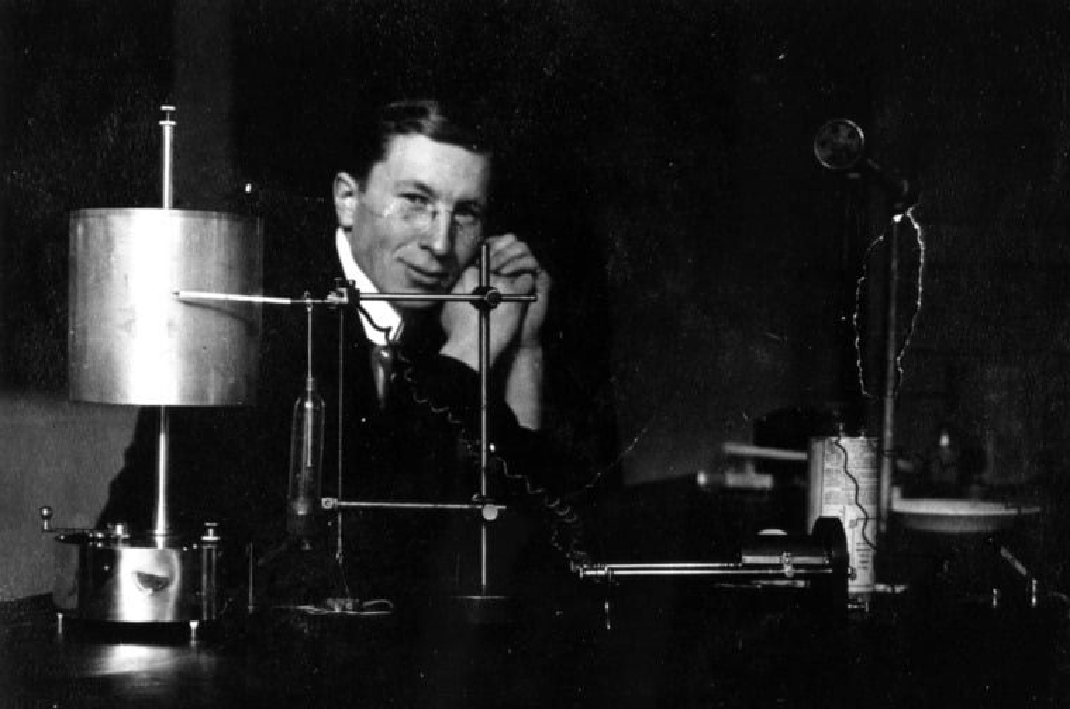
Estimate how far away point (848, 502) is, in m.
2.707
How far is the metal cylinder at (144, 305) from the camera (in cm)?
258.3
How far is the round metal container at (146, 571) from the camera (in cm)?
253.9
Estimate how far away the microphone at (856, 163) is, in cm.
270.2
